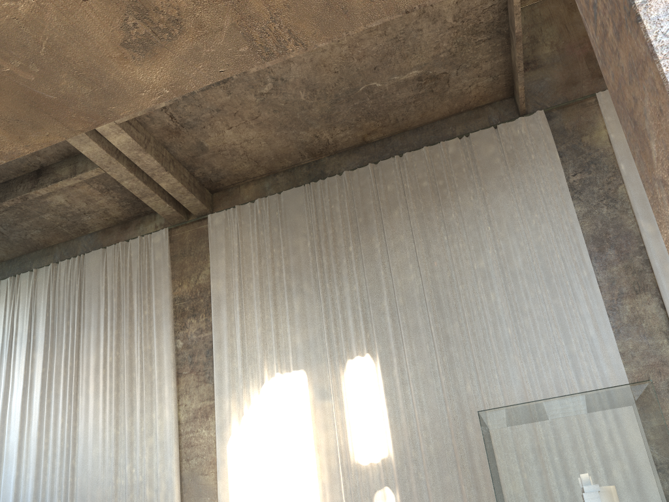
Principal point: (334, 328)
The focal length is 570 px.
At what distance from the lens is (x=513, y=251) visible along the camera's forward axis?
10.8 m

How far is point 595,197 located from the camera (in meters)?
10.8

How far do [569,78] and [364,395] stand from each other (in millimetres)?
7664

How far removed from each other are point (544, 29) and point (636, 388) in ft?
135

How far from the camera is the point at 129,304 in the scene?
13.5 m

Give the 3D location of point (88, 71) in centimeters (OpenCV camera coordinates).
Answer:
(-147, -154, 343)

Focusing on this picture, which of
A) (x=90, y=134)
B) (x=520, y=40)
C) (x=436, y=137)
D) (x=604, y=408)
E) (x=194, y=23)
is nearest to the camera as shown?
(x=194, y=23)

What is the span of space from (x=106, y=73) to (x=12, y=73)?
0.53m

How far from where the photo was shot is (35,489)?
1281cm

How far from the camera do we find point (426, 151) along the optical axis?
39.6 feet

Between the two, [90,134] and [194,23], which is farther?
[90,134]

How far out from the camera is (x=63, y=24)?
3.12 m

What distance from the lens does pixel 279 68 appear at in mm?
10609

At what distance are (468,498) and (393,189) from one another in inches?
250

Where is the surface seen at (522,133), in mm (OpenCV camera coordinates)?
(3765, -3920, 11508)

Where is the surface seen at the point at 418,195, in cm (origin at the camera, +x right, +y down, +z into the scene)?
(174, -275, 1188)

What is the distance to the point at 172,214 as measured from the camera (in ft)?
44.6

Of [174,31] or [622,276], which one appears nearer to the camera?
[174,31]

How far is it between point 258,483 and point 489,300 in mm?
5614

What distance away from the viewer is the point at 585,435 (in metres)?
51.2

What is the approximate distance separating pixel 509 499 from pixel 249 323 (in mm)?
53355

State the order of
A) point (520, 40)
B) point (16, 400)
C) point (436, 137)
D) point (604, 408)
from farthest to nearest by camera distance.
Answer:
point (604, 408), point (16, 400), point (436, 137), point (520, 40)

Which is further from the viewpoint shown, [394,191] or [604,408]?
[604,408]
